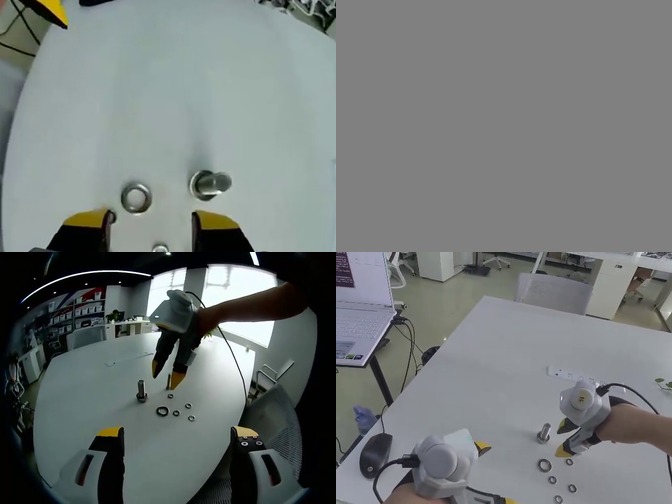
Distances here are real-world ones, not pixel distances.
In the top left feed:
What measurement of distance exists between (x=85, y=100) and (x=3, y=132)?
0.510 feet

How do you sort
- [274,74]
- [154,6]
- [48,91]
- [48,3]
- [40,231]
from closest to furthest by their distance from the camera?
[48,3]
[40,231]
[48,91]
[274,74]
[154,6]

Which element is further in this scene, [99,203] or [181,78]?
[181,78]

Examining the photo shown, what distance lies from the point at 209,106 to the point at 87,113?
0.165m

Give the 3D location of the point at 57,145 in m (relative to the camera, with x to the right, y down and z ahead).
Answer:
(-0.143, 0.024, 0.208)

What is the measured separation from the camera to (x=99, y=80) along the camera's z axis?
0.248m

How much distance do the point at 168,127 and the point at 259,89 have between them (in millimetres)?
171

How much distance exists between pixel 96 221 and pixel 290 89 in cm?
36.1

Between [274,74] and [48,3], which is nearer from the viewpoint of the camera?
[48,3]

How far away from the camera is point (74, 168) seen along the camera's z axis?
200mm

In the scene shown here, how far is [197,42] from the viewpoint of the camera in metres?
0.296

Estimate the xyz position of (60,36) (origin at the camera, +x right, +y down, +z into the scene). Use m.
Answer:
(-0.200, -0.176, 0.279)

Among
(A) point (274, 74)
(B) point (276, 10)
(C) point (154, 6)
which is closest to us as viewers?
(A) point (274, 74)

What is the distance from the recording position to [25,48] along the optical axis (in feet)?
3.832

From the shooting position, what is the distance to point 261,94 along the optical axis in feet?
0.887

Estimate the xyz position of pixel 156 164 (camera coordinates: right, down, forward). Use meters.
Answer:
(-0.013, 0.046, 0.214)

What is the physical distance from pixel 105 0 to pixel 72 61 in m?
0.185

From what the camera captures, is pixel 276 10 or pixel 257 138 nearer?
pixel 257 138

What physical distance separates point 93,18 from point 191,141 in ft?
0.992

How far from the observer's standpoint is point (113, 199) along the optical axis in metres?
0.193

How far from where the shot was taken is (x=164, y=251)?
0.580 feet

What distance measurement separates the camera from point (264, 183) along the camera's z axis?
0.719 ft

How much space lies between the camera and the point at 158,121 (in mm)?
234
